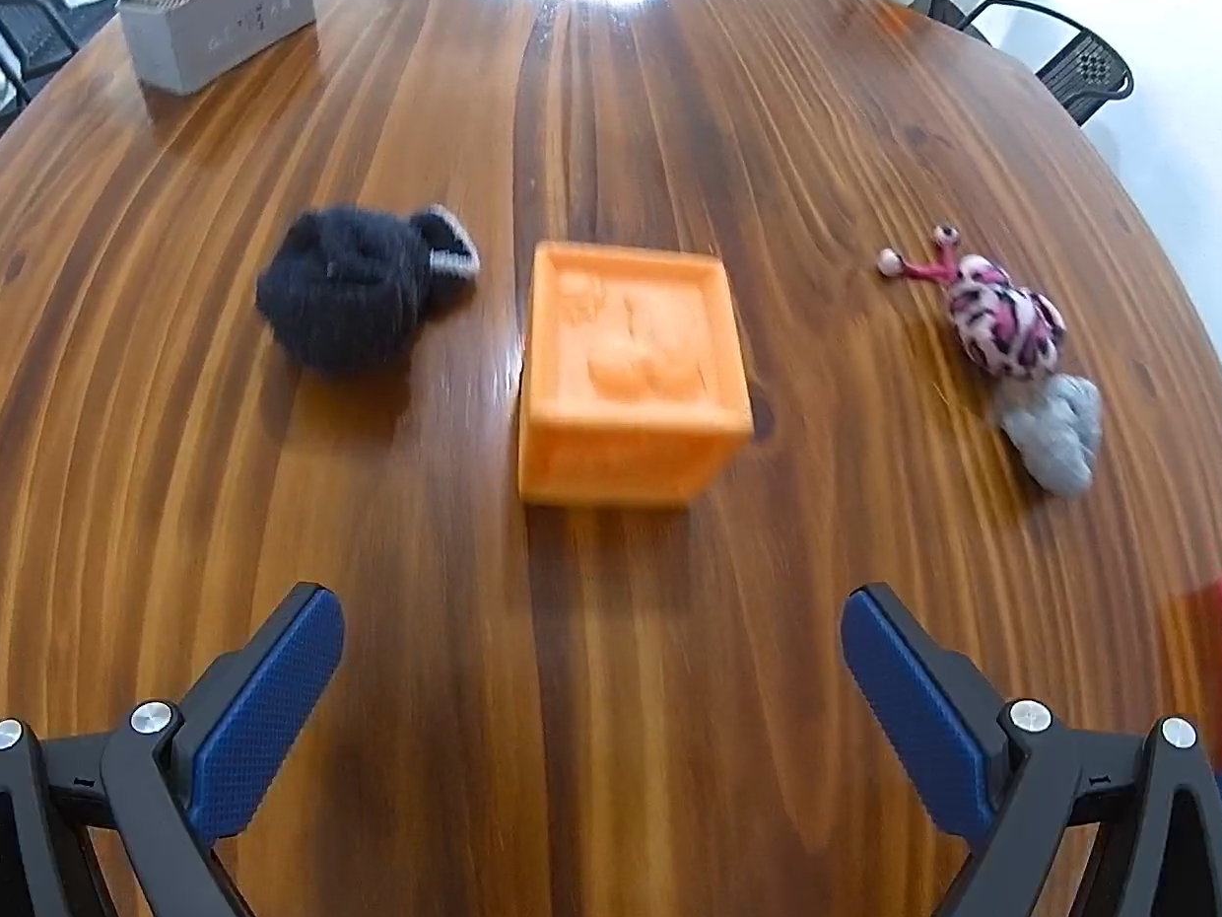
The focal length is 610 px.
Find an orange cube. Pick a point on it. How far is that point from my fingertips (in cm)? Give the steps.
Where the fingertips would meet: pixel (592, 569), depth ≈ 13.1 cm
Orange cube: pixel (633, 376), depth ≈ 14.4 cm
Forward = object depth - fingertip depth = 14.4 - 13.1 = 1.3 cm
Right of the fingertips ≈ 1.0 cm
Down from the fingertips ≈ -4.3 cm
Total distance = sqrt(forward^2 + right^2 + down^2) = sqrt(1.3^2 + 1.0^2 + (-4.3)^2) = 4.6 cm
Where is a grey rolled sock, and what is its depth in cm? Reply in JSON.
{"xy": [1056, 430], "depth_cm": 19.0}
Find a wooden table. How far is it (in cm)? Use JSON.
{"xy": [682, 65], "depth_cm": 31.8}
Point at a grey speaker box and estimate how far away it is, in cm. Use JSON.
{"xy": [219, 11], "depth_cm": 23.1}
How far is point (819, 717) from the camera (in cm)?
15.9
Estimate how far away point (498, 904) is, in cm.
12.1
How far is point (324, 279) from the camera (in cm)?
15.5
